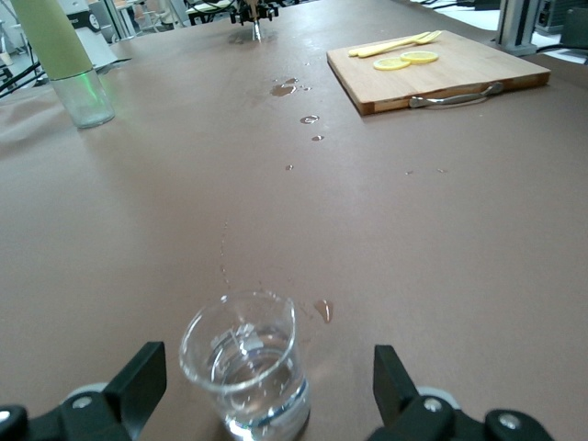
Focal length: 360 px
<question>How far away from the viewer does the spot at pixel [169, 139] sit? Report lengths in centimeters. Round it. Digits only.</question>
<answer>50</answer>
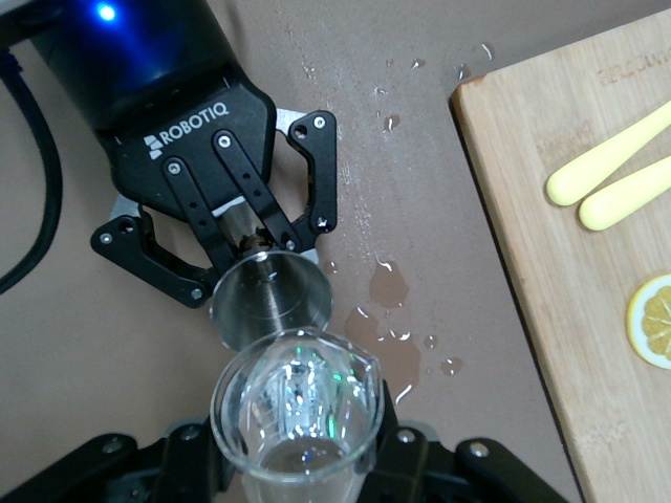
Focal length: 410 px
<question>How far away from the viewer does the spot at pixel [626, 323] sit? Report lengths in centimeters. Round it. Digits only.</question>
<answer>25</answer>
